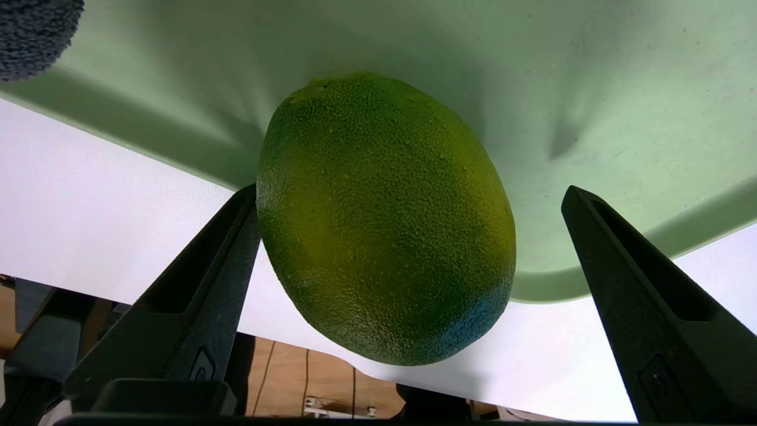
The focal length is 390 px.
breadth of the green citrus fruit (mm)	54
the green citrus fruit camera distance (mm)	76
